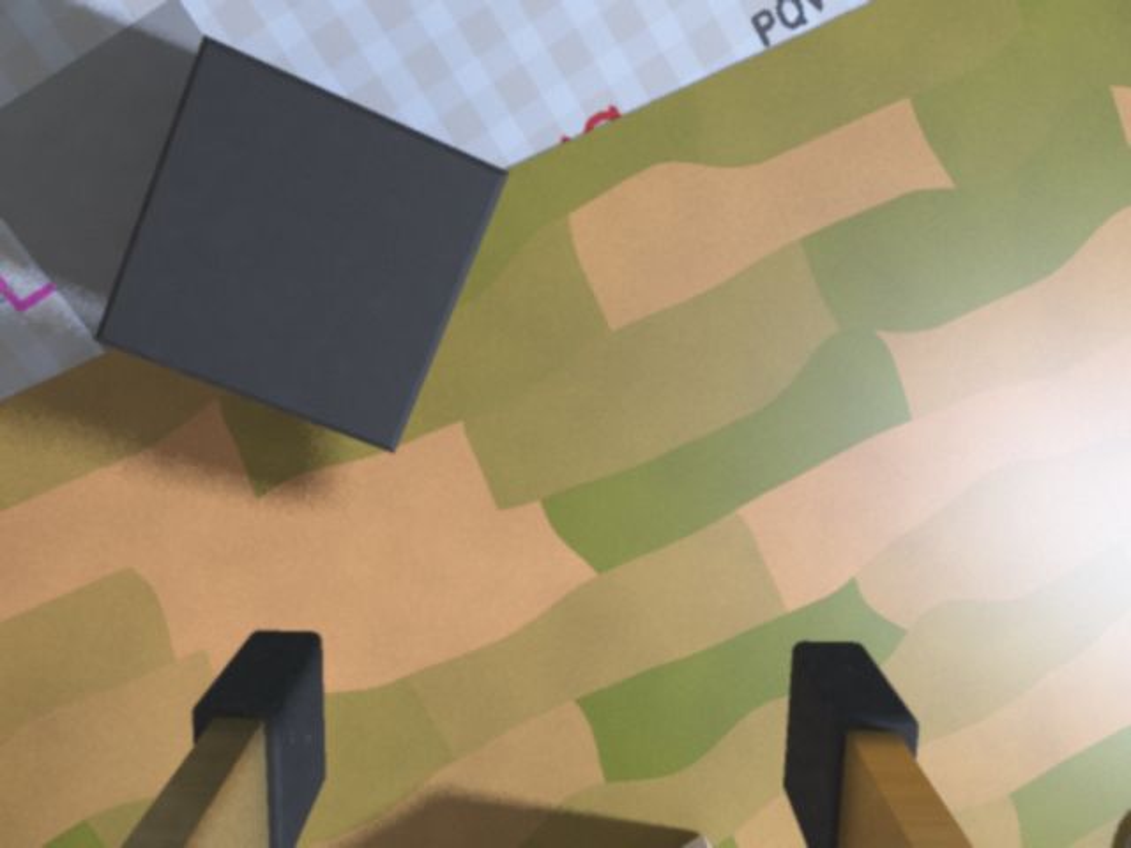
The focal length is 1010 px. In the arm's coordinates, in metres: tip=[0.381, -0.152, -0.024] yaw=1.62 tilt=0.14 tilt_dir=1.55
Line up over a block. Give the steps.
Block: pixel (299, 248)
Going straight down, the gripper lands at: (512, 557)
Gap right in the picture: about -0.031 m
Gap up in the picture: about 0.055 m
Picture right, in the arm's axes = (cos(yaw), sin(yaw)) = (cos(1.62), sin(1.62)) = (-0.049, 0.999)
Picture up, in the arm's axes = (-sin(yaw), cos(yaw)) = (-0.999, -0.049)
Move = gap right * picture right + gap up * picture up = -0.031 * (-0.049, 0.999) + 0.055 * (-0.999, -0.049) = (-0.053, -0.034) m
New position = tip + move = (0.381, -0.152) + (-0.053, -0.034) = (0.328, -0.186) m
Distance to move = sqrt((-0.053)^2 + (-0.034)^2) = 0.063 m
Lined up before moving (within 0.02 m)? 0.063 >= 0.02, so no
